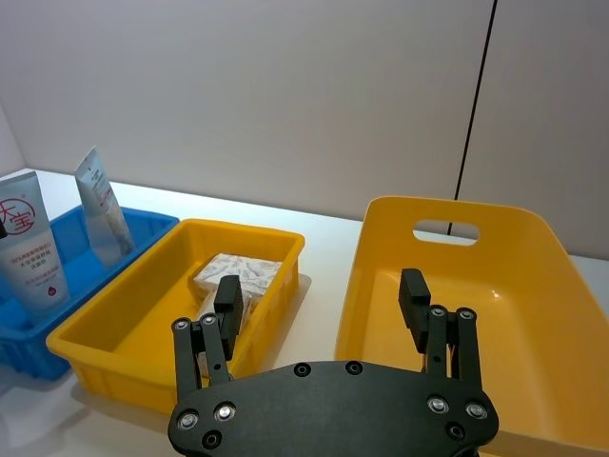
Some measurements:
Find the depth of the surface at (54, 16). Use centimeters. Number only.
62.6
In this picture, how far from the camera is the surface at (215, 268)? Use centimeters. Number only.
47.7
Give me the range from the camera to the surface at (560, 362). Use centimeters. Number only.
35.0
